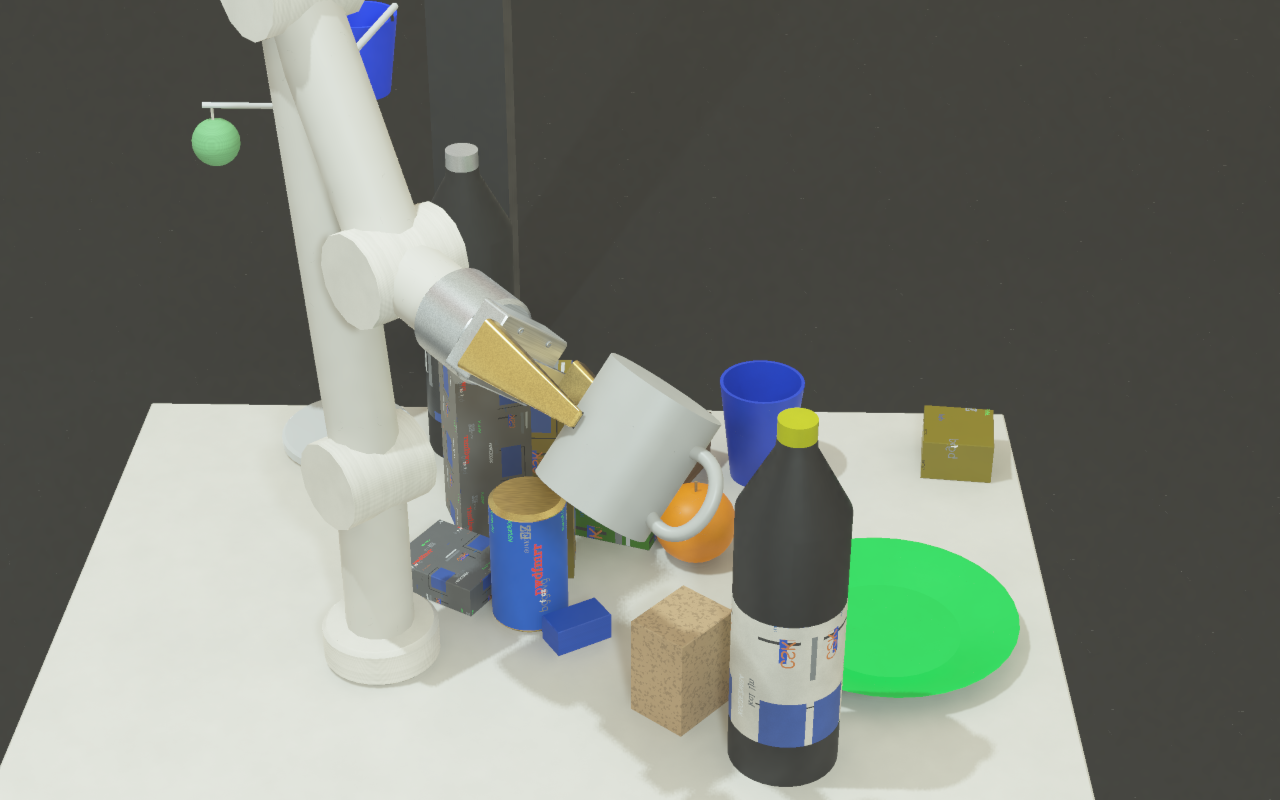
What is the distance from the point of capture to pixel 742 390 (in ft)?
6.64

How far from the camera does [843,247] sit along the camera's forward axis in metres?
3.90

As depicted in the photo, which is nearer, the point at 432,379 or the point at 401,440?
the point at 401,440

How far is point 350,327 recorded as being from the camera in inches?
63.89

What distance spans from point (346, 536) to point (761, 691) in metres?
0.36

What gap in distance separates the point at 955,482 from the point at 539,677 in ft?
1.59

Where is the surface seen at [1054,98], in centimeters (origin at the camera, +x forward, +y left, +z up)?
(449.6, -87.7, 63.8)

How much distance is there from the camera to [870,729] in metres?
1.72

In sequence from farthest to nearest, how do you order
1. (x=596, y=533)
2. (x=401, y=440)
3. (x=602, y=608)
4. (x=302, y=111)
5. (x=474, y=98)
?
(x=474, y=98)
(x=596, y=533)
(x=602, y=608)
(x=401, y=440)
(x=302, y=111)

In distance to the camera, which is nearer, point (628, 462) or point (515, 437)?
point (628, 462)

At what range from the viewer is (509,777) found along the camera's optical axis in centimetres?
166.7

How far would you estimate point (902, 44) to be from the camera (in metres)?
4.75

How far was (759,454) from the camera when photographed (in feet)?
6.53

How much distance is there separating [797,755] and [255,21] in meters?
0.69

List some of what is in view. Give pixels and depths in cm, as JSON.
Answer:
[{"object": "box", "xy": [957, 444], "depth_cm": 200.8}]

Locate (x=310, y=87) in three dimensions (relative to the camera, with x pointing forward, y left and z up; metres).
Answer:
(1.522, 0.236, 0.224)

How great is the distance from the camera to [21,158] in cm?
422.9

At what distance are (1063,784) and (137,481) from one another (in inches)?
36.04
